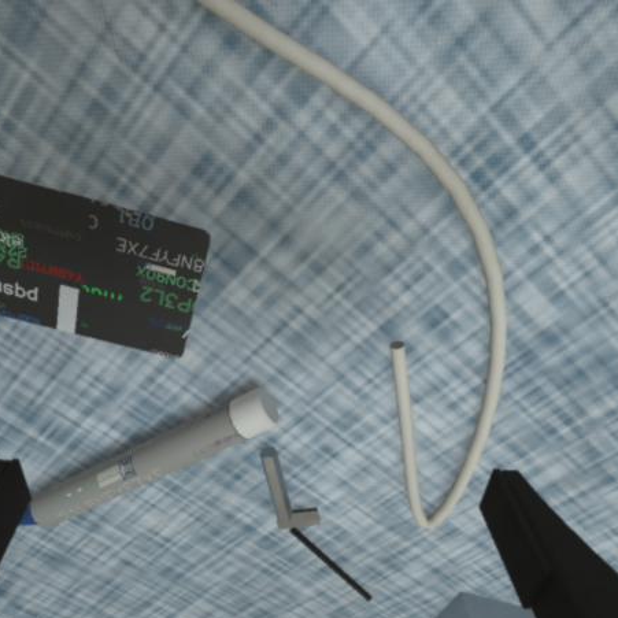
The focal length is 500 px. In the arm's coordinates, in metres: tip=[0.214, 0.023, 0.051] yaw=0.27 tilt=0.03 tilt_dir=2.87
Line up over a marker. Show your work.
Marker: at (155, 458)
Spot straight below the gripper: (266, 294)
Error right in the image ≈ -0.043 m
Error up in the image ≈ -0.068 m
Image right, in the arm's axes = (cos(yaw), sin(yaw)) = (cos(0.27), sin(0.27)) = (0.964, 0.267)
Image up, in the arm's axes = (-sin(yaw), cos(yaw)) = (-0.267, 0.964)
Move = error right × image right + error up × image up = -0.043 × (0.964, 0.267) + (-0.068) × (-0.267, 0.964) = (-0.023, -0.077) m
New position = tip + move = (0.214, 0.023) + (-0.023, -0.077) = (0.191, -0.054) m
Distance to move = √((-0.023)² + (-0.077)²) = 0.080 m
Already lined up (within 0.02 m)? 0.080 ≥ 0.02, so no
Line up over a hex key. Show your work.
Hex key: at (281, 495)
Spot straight below the gripper: (266, 294)
Error right in the image ≈ 0.010 m
Error up in the image ≈ -0.096 m
Image right, in the arm's axes = (cos(yaw), sin(yaw)) = (cos(0.27), sin(0.27)) = (0.964, 0.267)
Image up, in the arm's axes = (-sin(yaw), cos(yaw)) = (-0.267, 0.964)
Move = error right × image right + error up × image up = 0.010 × (0.964, 0.267) + (-0.096) × (-0.267, 0.964) = (0.035, -0.090) m
New position = tip + move = (0.214, 0.023) + (0.035, -0.090) = (0.249, -0.067) m
Distance to move = √(0.035² + (-0.090)²) = 0.097 m
Already lined up (within 0.02 m)? 0.097 ≥ 0.02, so no
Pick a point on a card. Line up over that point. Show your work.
Card: at (73, 262)
Spot straight below the gripper: (266, 294)
Error right in the image ≈ -0.068 m
Error up in the image ≈ 0.010 m
Image right, in the arm's axes = (cos(yaw), sin(yaw)) = (cos(0.27), sin(0.27)) = (0.964, 0.267)
Image up, in the arm's axes = (-sin(yaw), cos(yaw)) = (-0.267, 0.964)
Move = error right × image right + error up × image up = -0.068 × (0.964, 0.267) + 0.010 × (-0.267, 0.964) = (-0.068, -0.009) m
New position = tip + move = (0.214, 0.023) + (-0.068, -0.009) = (0.146, 0.014) m
Distance to move = √((-0.068)² + (-0.009)²) = 0.069 m
Already lined up (within 0.02 m)? 0.069 ≥ 0.02, so no
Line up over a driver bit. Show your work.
Driver bit: at (330, 563)
Spot straight below the gripper: (266, 294)
Error right in the image ≈ 0.037 m
Error up in the image ≈ -0.149 m
Image right, in the arm's axes = (cos(yaw), sin(yaw)) = (cos(0.27), sin(0.27)) = (0.964, 0.267)
Image up, in the arm's axes = (-sin(yaw), cos(yaw)) = (-0.267, 0.964)
Move = error right × image right + error up × image up = 0.037 × (0.964, 0.267) + (-0.149) × (-0.267, 0.964) = (0.075, -0.134) m
New position = tip + move = (0.214, 0.023) + (0.075, -0.134) = (0.289, -0.111) m
Distance to move = √(0.075² + (-0.134)²) = 0.154 m
Already lined up (within 0.02 m)? 0.154 ≥ 0.02, so no
